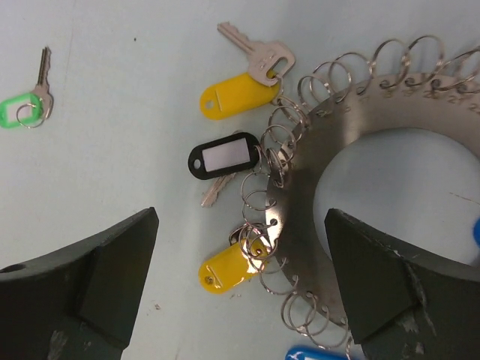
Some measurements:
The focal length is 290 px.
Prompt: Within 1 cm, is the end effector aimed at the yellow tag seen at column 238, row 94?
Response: No

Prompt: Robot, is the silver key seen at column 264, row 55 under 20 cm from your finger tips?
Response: Yes

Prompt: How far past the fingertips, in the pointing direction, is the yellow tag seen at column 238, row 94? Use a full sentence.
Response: Depth-wise, along the approach, the yellow tag seen at column 238, row 94 lies in front of the fingers by 2.7 in.

